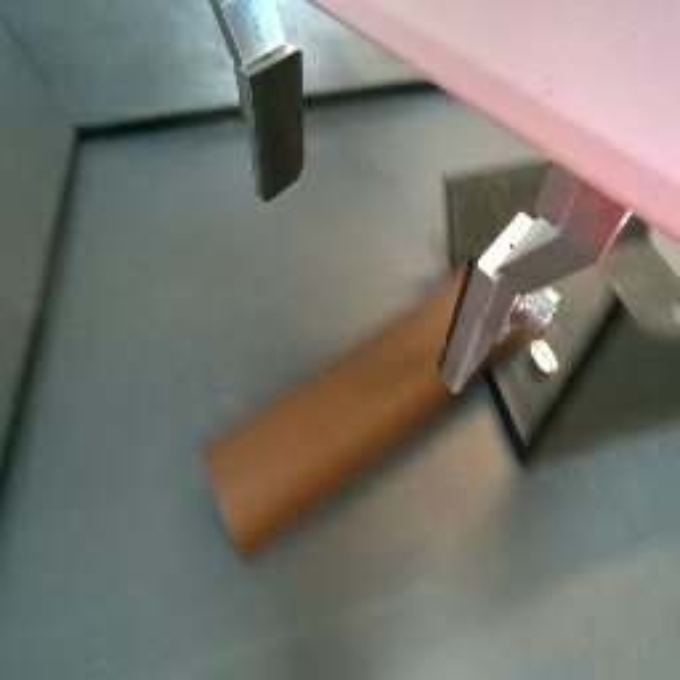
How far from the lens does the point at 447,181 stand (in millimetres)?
205

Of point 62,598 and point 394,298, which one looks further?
point 394,298

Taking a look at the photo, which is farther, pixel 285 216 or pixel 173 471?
pixel 285 216

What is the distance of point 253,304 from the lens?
213 mm

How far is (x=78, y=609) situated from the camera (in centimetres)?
14.5

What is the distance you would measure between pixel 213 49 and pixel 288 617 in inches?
10.54

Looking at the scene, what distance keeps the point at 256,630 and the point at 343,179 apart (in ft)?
0.647

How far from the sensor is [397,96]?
312 mm

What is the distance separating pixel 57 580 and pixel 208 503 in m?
0.056

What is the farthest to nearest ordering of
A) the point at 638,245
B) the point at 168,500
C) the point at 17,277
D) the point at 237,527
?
the point at 638,245, the point at 17,277, the point at 168,500, the point at 237,527

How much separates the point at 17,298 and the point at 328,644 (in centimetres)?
18.2

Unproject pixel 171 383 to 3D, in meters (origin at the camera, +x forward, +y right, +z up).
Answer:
(0.189, -0.073, -0.014)

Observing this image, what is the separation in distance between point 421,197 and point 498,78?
0.644 ft

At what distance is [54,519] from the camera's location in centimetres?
16.0

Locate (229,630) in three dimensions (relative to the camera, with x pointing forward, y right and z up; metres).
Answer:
(0.143, -0.035, -0.075)

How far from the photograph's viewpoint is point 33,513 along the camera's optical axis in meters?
0.160

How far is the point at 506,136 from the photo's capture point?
0.290m

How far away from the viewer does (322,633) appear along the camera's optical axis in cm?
14.3

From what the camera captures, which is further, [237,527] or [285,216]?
[285,216]

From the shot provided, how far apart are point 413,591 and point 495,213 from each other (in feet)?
0.467

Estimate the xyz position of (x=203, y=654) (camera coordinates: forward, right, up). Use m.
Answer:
(0.139, -0.043, -0.079)

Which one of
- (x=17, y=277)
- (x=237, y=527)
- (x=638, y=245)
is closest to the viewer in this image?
(x=237, y=527)

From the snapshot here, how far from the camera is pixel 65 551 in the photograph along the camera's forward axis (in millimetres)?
154
